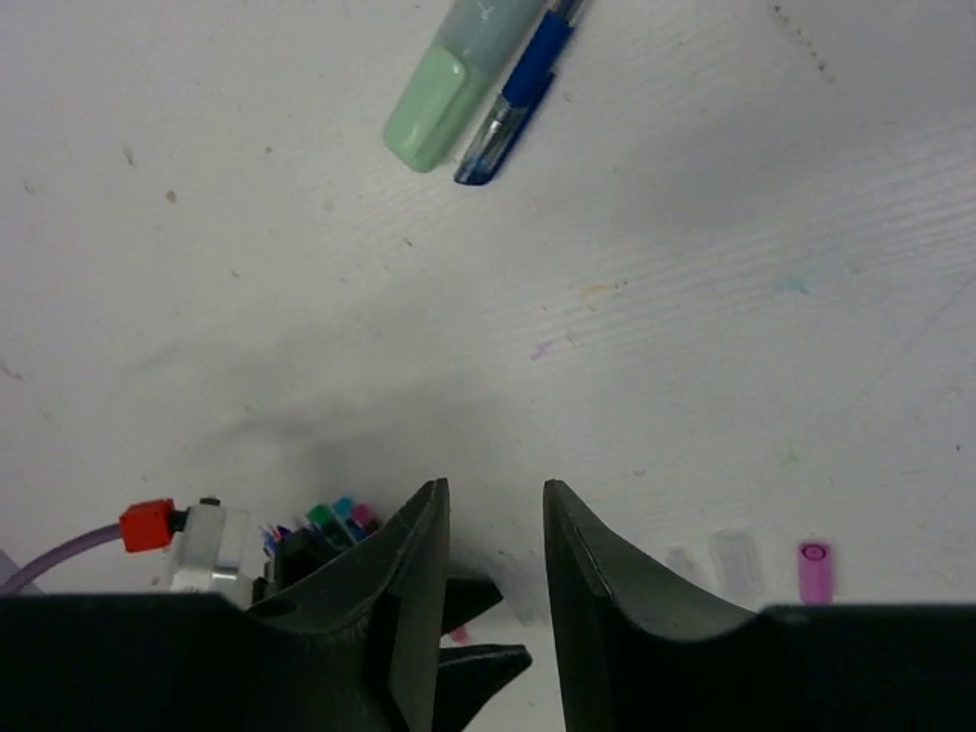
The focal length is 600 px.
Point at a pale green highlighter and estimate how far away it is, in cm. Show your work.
Position in the image: (479, 34)
Edge pixels: (428, 52), (486, 90)
Apparent span = √((486 − 428)² + (90 − 52)²) = 69 px
Actual span ≈ 2.3 cm
Distance = focal length × actual span / apparent span = 600 × 2.3 / 69 = 20.0 cm
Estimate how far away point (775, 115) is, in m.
0.184
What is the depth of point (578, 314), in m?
0.243
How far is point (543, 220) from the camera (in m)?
0.229
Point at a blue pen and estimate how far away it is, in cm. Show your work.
Position in the image: (523, 92)
Edge pixels: (507, 83), (540, 102)
Apparent span = √((540 − 507)² + (102 − 83)²) = 38 px
Actual span ≈ 1.3 cm
Distance = focal length × actual span / apparent span = 600 × 1.3 / 38 = 20.5 cm
